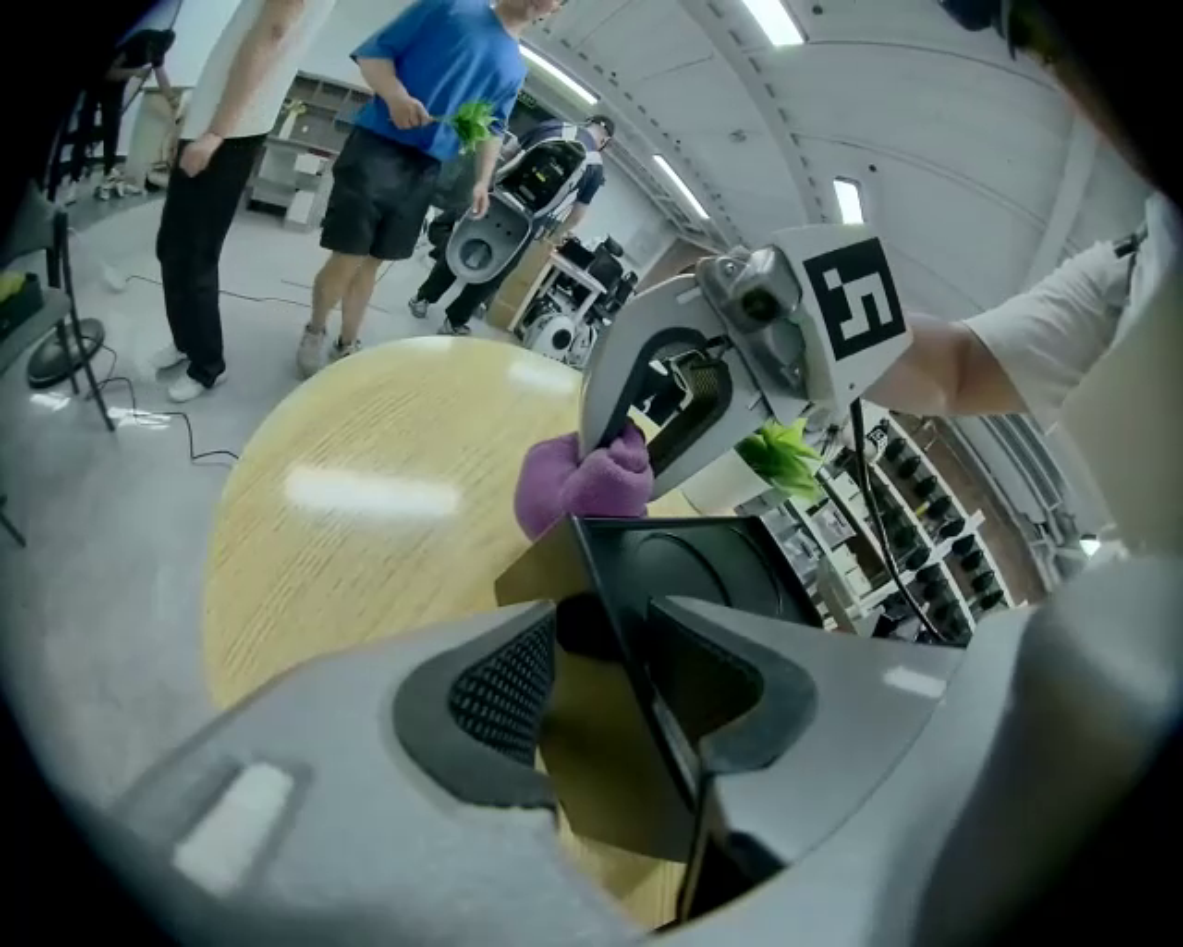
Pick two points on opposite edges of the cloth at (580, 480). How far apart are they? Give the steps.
Actual size ≈ 7.4 cm
Edge pixels: (514, 495), (649, 466)
Apparent size = sqrt((649 - 514)^2 + (495 - 466)^2) = 138 px
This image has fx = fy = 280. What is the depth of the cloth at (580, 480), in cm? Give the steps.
Depth = focal length * actual size / apparent size = 280 * 7.4 / 138 = 15.0 cm
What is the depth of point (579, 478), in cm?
13.8
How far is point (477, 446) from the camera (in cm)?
22.6
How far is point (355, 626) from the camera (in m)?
0.10
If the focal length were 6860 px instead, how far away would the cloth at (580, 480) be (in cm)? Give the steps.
Depth = focal length * actual size / apparent size = 6860 * 7.4 / 138 = 367.9 cm
